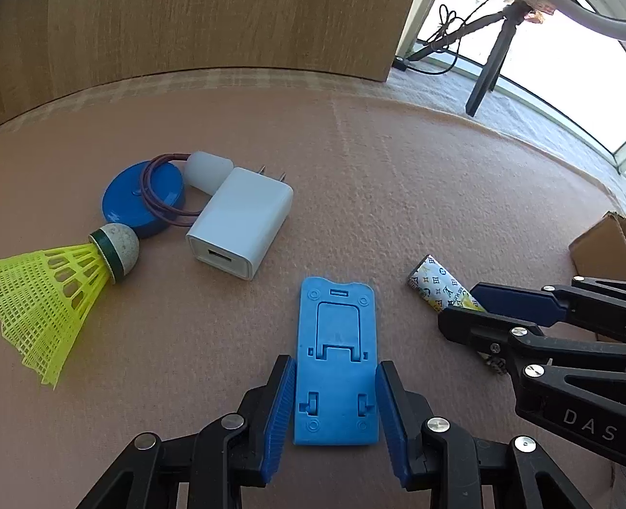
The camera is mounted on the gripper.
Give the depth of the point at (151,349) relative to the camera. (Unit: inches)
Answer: 4.6 inches
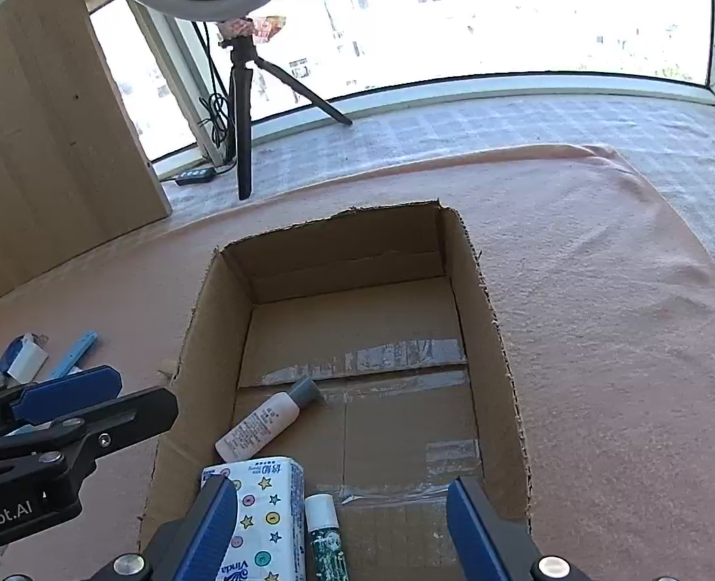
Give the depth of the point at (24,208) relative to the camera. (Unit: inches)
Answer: 18.3 inches
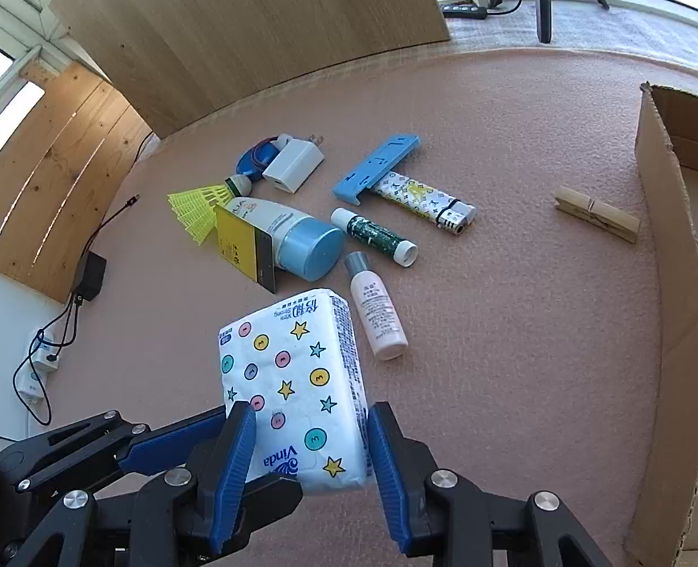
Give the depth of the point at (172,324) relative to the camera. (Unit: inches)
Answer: 12.1 inches
